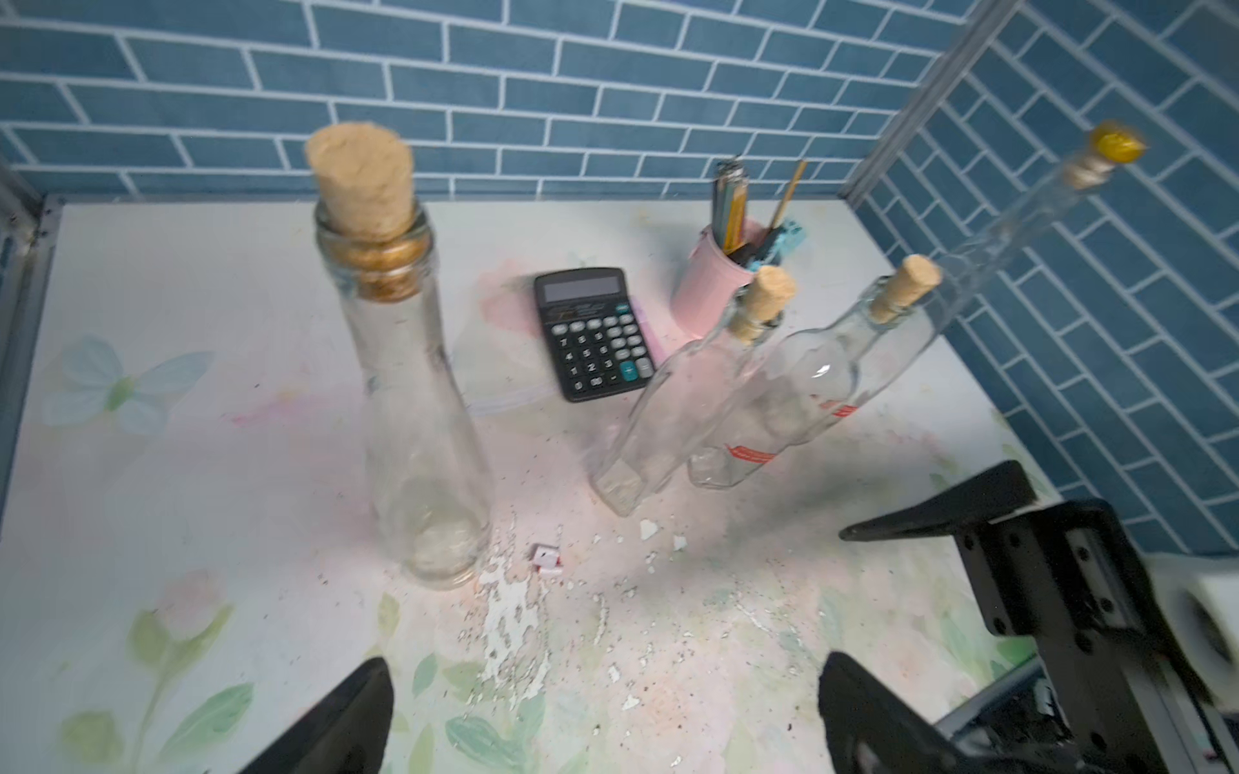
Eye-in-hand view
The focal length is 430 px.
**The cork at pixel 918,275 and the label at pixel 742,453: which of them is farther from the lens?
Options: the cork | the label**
the label

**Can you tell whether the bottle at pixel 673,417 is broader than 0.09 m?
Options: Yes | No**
No

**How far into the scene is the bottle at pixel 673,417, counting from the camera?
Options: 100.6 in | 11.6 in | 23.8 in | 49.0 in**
11.6 in

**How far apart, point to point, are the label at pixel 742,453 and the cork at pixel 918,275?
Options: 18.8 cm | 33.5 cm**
18.8 cm

